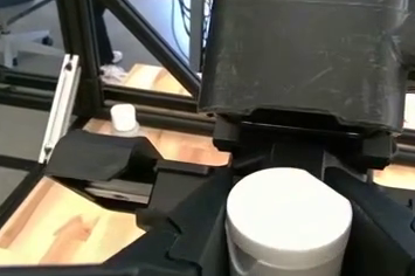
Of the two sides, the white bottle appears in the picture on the right.
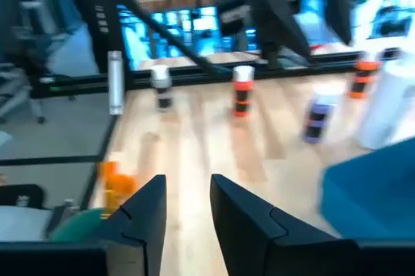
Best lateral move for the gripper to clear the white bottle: left.
